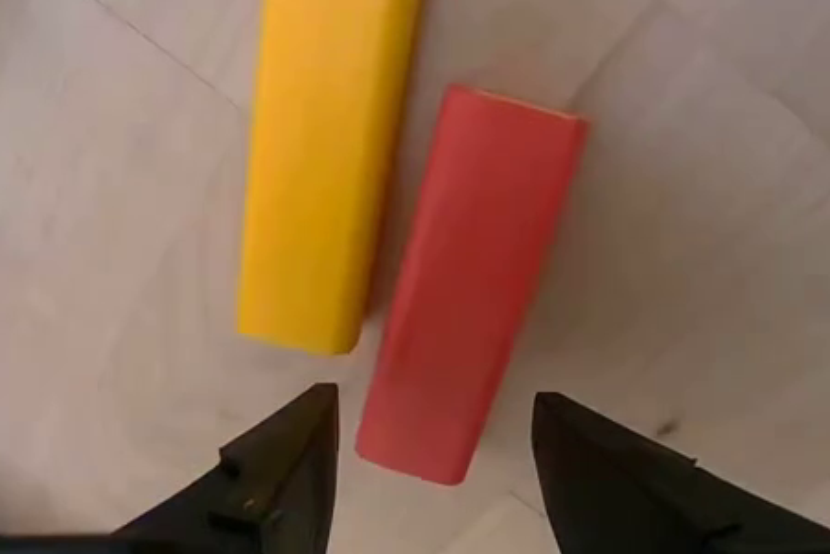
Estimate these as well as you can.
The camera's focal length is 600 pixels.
The side of the image the red block @ (508, 146) must move toward to reach the yellow block @ (337, 23) is the left.
The answer for where the yellow block @ (337, 23) is vertically in the image relative to the red block @ (508, 146) is up.
